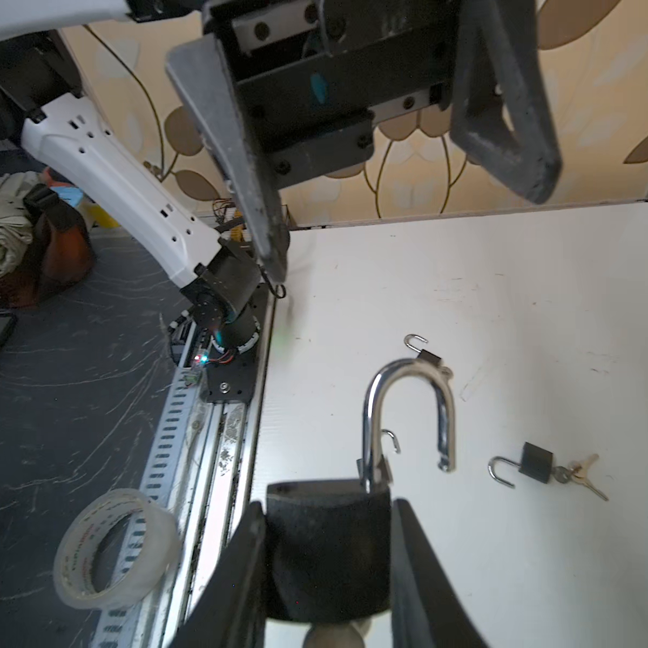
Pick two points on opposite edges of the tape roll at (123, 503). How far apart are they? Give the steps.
True span: about 10.0 cm
Opposite edges: (73, 522), (152, 587)
Span in the image = sqrt((152 - 73)^2 + (587 - 522)^2) = 102 px
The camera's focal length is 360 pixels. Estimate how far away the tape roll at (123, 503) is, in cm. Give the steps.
Depth = focal length * true span / span in the image = 360 * 10.0 / 102 = 35.3 cm
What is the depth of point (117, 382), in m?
0.515
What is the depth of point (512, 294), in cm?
55.1
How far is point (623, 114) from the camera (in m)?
0.614
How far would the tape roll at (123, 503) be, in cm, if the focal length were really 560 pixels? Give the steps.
Depth = focal length * true span / span in the image = 560 * 10.0 / 102 = 54.9 cm
